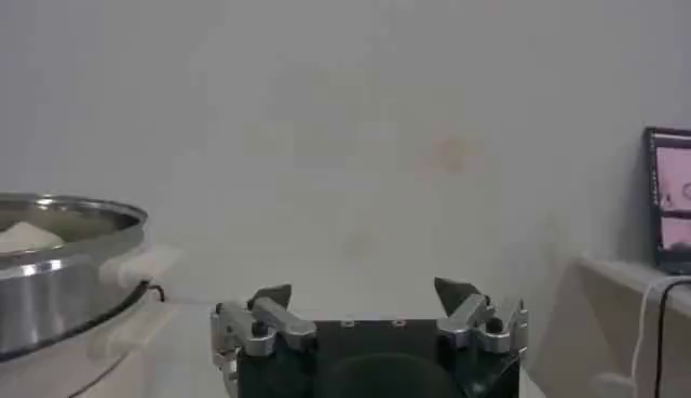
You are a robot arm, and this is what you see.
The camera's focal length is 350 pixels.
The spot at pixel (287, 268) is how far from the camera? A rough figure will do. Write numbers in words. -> Six hundred forty-nine millimetres
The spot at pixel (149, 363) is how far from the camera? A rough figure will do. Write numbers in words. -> Four hundred seventy-seven millimetres
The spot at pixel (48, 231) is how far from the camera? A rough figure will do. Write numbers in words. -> Four hundred six millimetres
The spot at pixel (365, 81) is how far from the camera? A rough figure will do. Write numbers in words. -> Five hundred ninety-six millimetres
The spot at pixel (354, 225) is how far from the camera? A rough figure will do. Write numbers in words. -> Six hundred thirty-six millimetres
